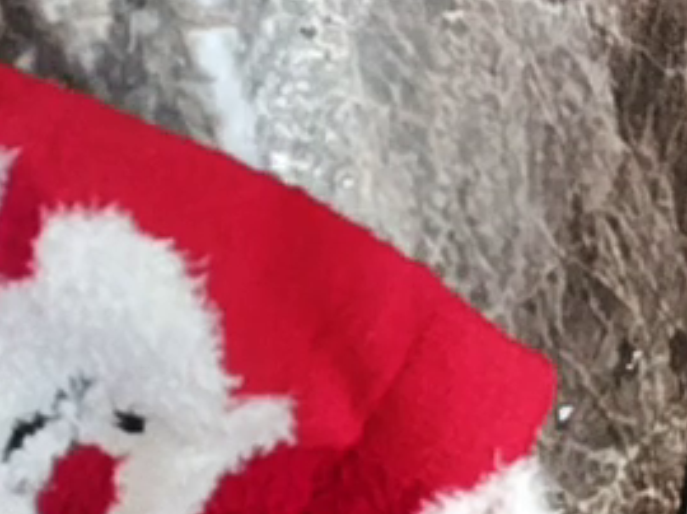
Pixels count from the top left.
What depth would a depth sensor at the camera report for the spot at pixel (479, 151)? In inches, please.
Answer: 4.2
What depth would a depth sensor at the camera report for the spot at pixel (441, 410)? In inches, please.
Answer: 3.6
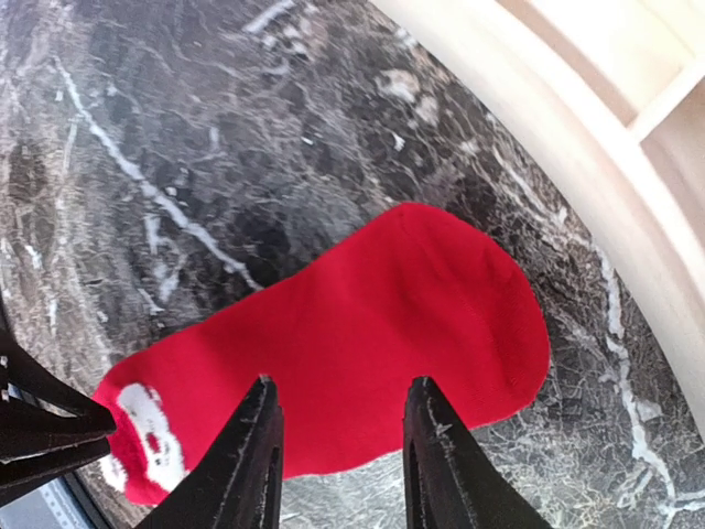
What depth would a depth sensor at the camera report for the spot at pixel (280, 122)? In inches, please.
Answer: 5.7
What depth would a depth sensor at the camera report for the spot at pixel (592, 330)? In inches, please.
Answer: 4.4
